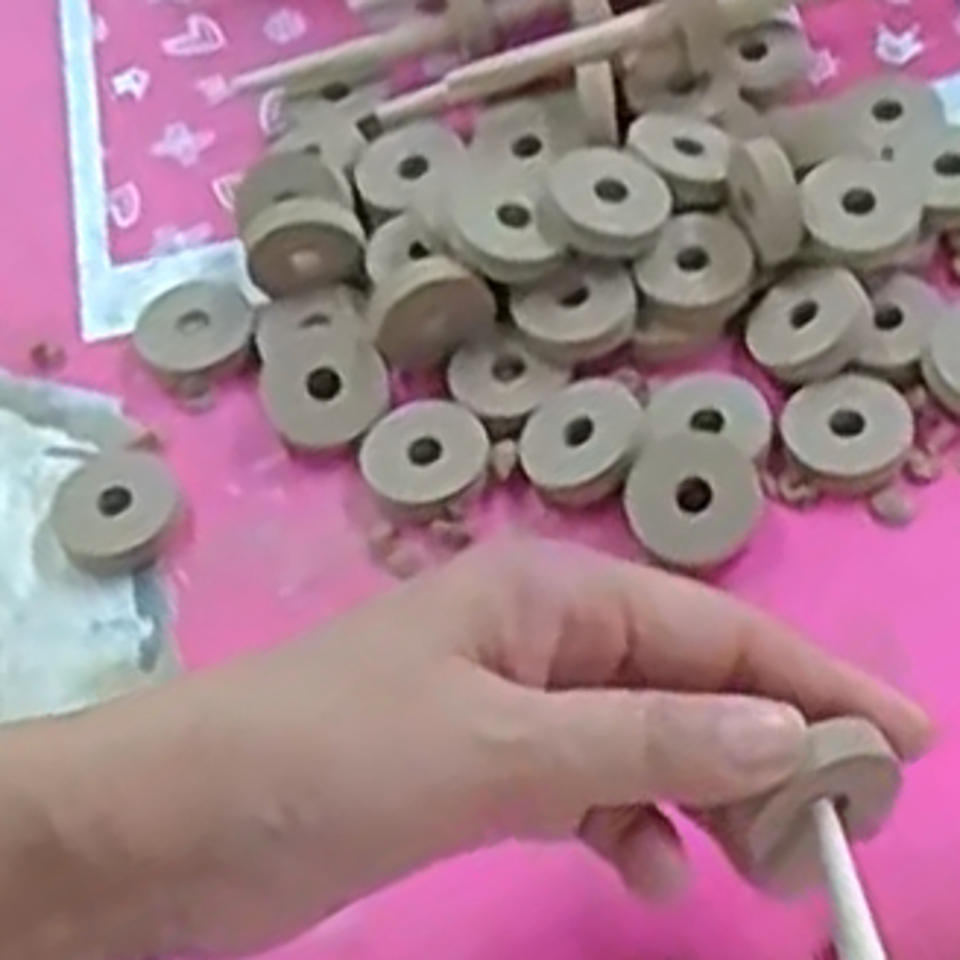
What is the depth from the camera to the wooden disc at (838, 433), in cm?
50.6
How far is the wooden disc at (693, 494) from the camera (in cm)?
49.1
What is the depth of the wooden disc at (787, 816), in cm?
37.9
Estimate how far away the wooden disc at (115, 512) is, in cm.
51.3
